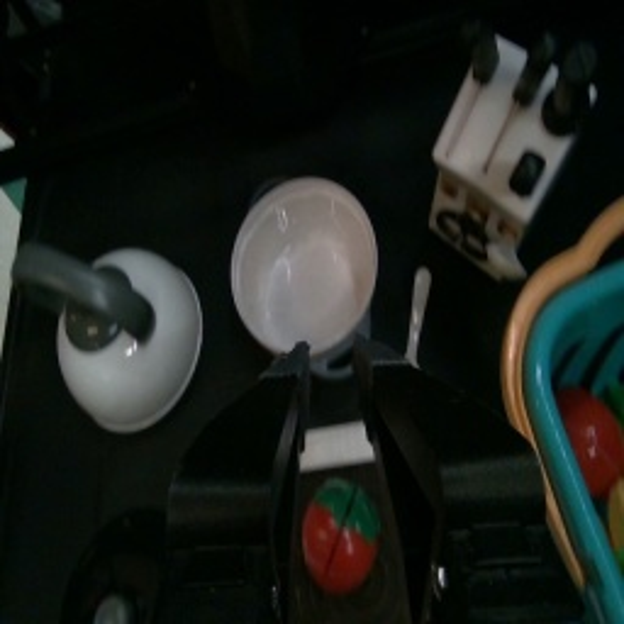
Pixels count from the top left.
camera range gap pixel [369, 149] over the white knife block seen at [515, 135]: 6.5 inches
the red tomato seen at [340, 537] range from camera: 10.1 inches
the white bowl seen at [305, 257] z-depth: 14.5 inches
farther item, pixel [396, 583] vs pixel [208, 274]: pixel [208, 274]
